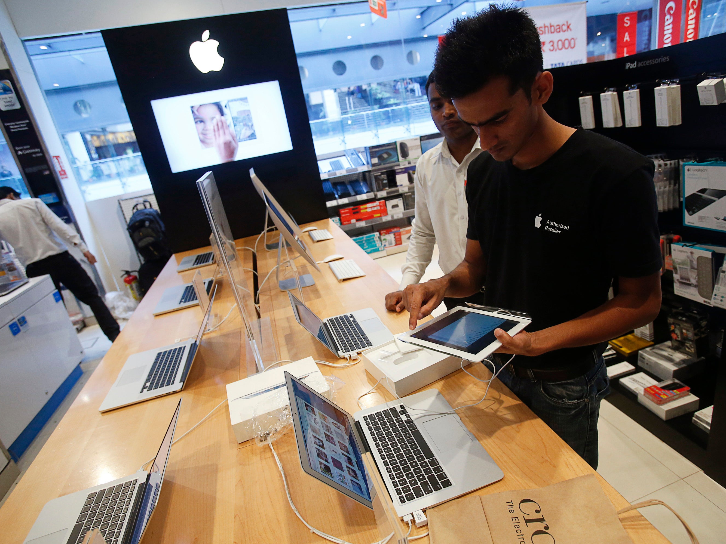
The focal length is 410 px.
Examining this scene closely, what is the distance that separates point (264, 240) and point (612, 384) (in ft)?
8.88

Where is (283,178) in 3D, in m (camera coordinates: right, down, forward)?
(-0.72, -0.86, 3.80)

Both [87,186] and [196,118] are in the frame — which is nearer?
[196,118]

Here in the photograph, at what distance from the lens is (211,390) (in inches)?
61.5

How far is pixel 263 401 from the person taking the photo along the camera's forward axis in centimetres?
128

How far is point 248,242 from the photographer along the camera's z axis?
3.63 meters

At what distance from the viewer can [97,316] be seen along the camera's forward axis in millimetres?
4424

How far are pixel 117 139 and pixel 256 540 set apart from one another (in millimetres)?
5928

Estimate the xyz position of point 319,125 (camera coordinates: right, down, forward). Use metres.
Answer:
(-0.64, -2.17, 6.13)

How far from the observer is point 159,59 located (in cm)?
328

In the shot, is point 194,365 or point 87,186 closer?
point 194,365

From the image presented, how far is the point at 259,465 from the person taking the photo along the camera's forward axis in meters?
1.14

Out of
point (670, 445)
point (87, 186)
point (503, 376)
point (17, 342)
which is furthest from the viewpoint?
point (87, 186)

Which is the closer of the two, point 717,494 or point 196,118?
point 717,494

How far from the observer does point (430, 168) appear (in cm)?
204

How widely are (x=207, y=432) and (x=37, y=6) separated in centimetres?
538

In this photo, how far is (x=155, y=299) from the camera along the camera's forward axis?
271 cm

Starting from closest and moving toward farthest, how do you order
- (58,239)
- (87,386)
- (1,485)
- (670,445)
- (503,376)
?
1. (503,376)
2. (87,386)
3. (670,445)
4. (1,485)
5. (58,239)

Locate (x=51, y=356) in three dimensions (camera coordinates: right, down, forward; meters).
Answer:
(-2.64, 0.71, 3.60)

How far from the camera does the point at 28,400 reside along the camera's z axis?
3.17 meters

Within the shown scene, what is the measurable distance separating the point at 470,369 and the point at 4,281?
415 cm

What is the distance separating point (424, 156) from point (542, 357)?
124 centimetres

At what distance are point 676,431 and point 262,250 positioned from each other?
2.87 meters
